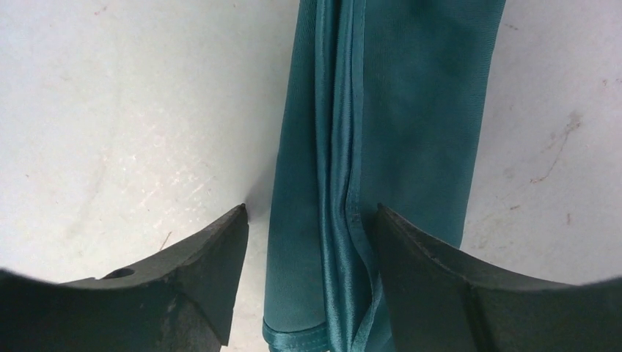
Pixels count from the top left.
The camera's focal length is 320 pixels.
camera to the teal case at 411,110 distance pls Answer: 0.148 meters
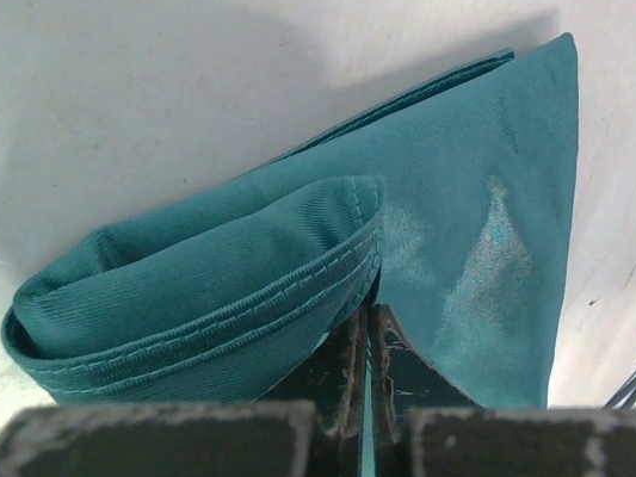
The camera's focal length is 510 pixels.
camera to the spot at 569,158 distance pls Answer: 0.174 meters
